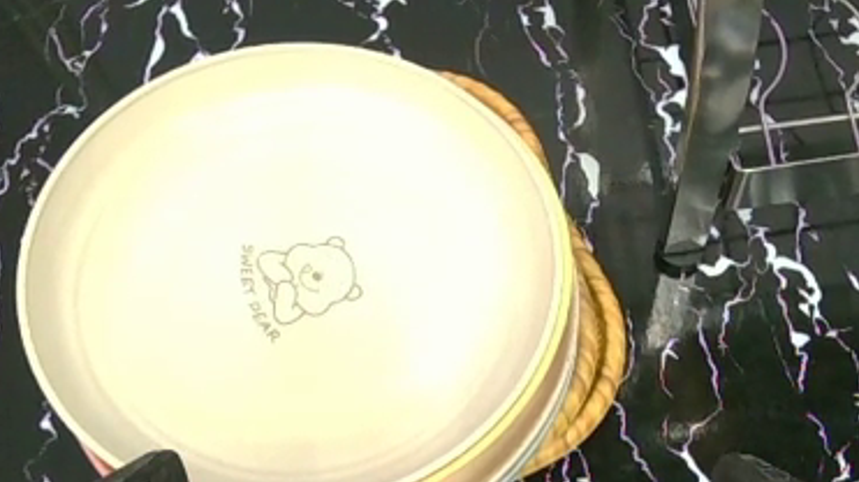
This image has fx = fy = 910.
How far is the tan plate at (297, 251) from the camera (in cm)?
32.9
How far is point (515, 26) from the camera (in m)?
0.482
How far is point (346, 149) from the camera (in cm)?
37.0
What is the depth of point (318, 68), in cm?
36.8
